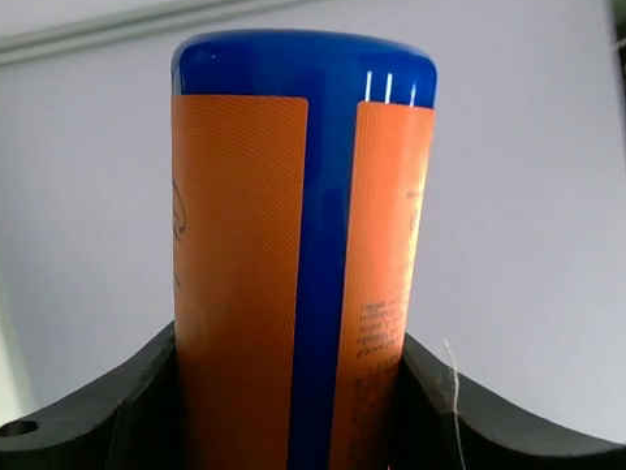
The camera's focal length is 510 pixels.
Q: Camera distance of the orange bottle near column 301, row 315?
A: Roughly 94 mm.
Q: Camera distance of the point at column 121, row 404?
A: Roughly 81 mm.
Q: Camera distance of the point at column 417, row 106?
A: Roughly 96 mm.
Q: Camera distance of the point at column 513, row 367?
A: Roughly 802 mm.
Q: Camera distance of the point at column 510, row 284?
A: Roughly 791 mm.
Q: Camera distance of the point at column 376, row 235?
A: Roughly 96 mm.
